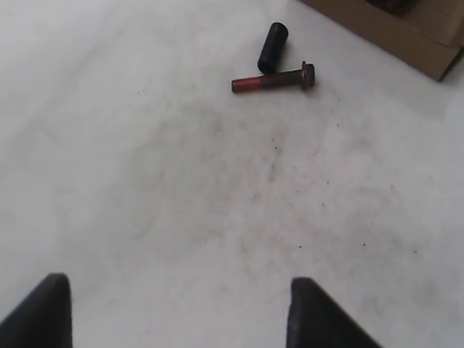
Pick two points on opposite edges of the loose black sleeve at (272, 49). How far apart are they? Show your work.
Physical span ~ 4.5 cm
Edge pixels: (264, 74), (282, 23)
Span in the image = sqrt((282 - 264)**2 + (74 - 23)**2) = 54 px
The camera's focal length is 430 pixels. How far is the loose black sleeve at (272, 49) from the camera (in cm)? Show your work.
Distance = focal length * physical span / span in the image = 430 * 4.5 / 54 = 35.8 cm
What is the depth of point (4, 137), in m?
0.36
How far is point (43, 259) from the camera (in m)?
0.33
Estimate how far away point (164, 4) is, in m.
0.37
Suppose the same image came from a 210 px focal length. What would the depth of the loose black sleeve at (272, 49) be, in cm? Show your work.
Distance = focal length * physical span / span in the image = 210 * 4.5 / 54 = 17.5 cm
